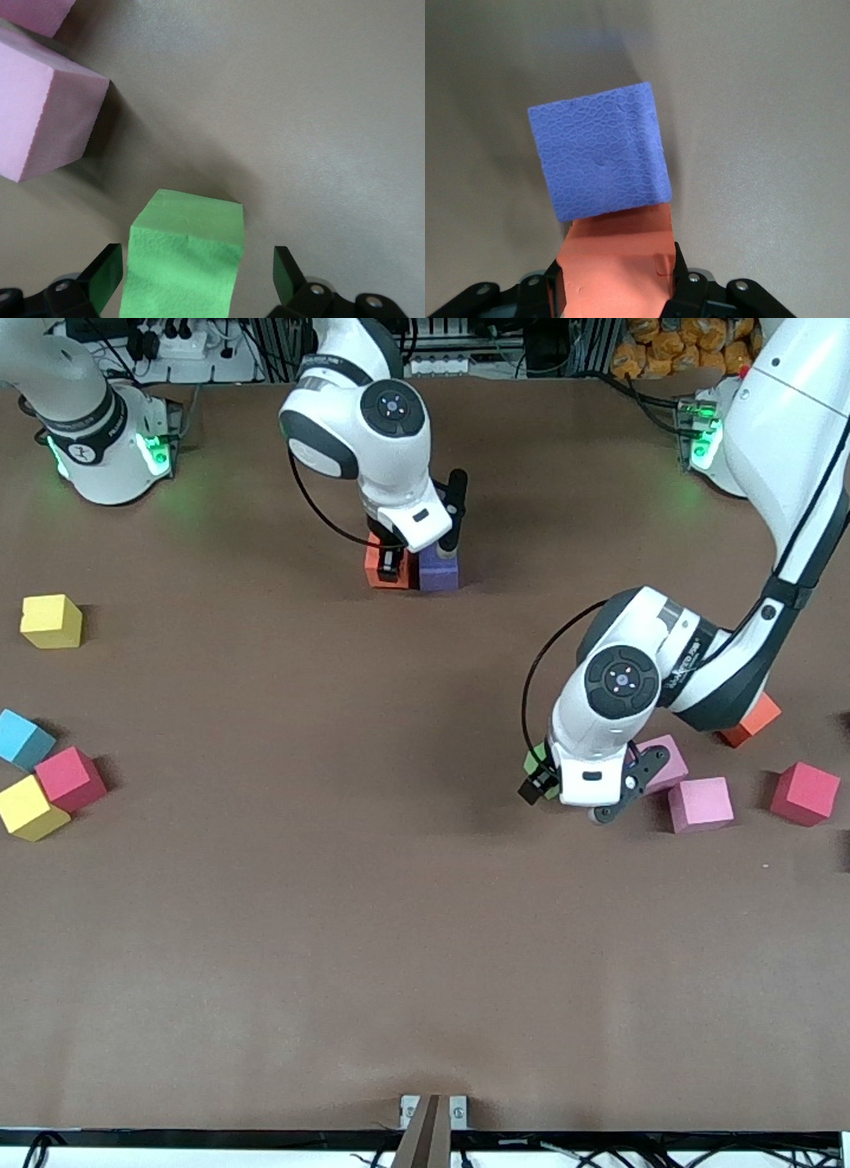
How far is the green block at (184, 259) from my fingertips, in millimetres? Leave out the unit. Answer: 39
